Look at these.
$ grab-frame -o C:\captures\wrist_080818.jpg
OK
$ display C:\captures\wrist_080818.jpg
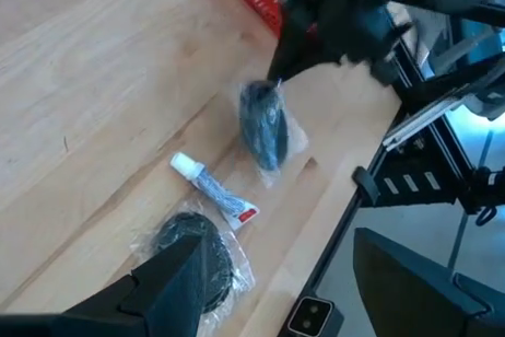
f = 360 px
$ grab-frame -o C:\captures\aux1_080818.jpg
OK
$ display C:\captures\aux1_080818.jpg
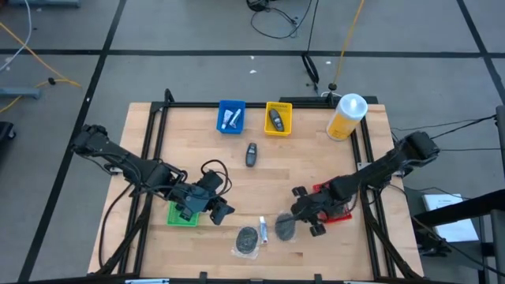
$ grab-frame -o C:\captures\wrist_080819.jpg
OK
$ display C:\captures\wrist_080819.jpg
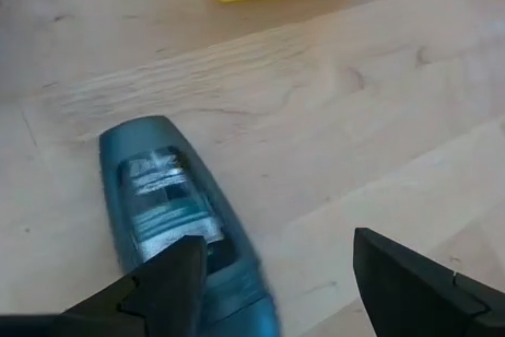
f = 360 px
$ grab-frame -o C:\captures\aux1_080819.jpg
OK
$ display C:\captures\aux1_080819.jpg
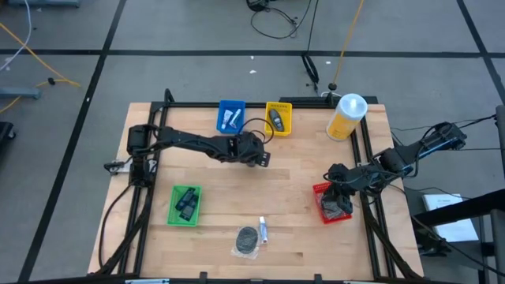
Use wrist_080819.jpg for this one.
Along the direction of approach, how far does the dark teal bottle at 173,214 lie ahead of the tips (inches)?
0.5 in

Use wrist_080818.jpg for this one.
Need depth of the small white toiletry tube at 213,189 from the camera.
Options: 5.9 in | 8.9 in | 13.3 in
13.3 in

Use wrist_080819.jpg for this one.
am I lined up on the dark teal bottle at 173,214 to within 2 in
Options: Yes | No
Yes

